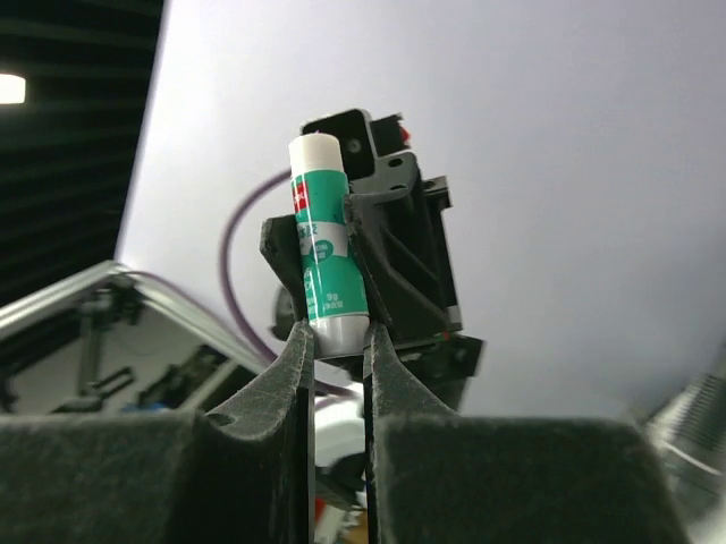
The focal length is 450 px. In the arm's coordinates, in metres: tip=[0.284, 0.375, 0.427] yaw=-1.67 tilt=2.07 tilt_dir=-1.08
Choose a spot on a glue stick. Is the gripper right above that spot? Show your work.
Glue stick: at (331, 274)
Where the gripper would land: (349, 333)
Offset right in the picture ≈ 0.011 m (measured in the arm's xy plane; from this camera angle, the point appears left of the landing spot)
Offset up in the picture ≈ -0.013 m (measured in the arm's xy plane; from this camera angle, the point appears above the landing spot)
Picture right, in the arm's axes = (cos(yaw), sin(yaw)) = (cos(-1.67), sin(-1.67)) = (-0.099, -0.995)
Picture up, in the arm's axes = (-sin(yaw), cos(yaw)) = (0.995, -0.099)
Move = offset right · picture right + offset up · picture up = 0.011 · (-0.099, -0.995) + (-0.013) · (0.995, -0.099) = (-0.014, -0.010) m
Goal = tip + move = (0.284, 0.375) + (-0.014, -0.010) = (0.270, 0.365) m
Distance to move = √((-0.014)² + (-0.010)²) = 0.017 m
Lined up (within 0.02 m)? 0.017 < 0.02, so yes
